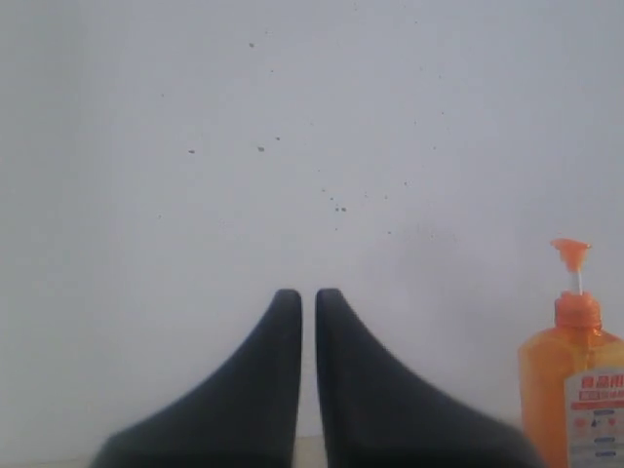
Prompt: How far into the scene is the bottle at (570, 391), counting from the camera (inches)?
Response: The bottle at (570, 391) sits about 15.7 inches away.

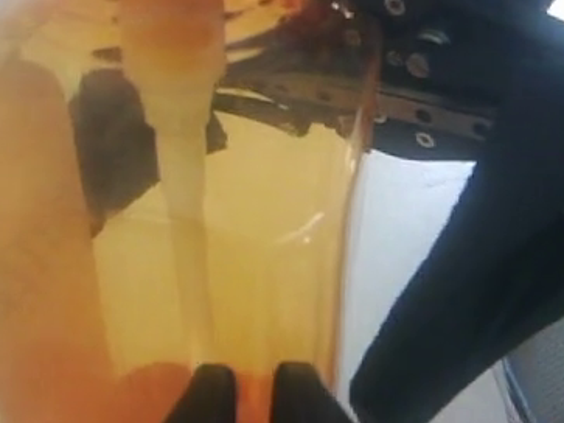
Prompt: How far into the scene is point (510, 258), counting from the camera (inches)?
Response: Point (510, 258) sits about 6.5 inches away.

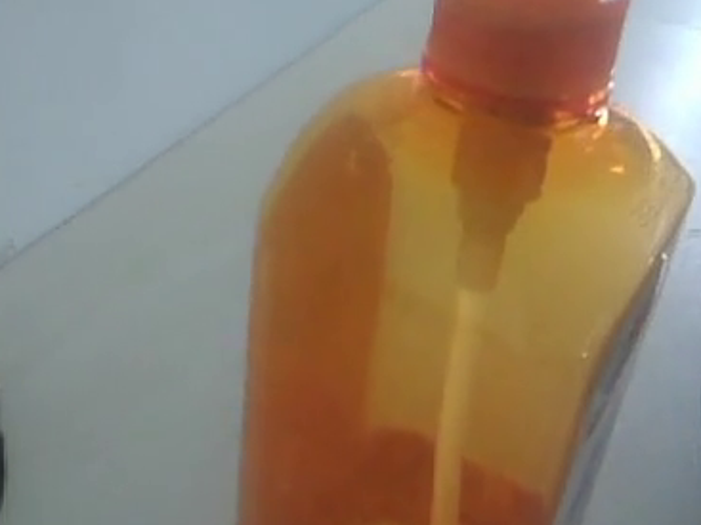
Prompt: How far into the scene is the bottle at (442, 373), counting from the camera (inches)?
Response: The bottle at (442, 373) sits about 7.0 inches away.

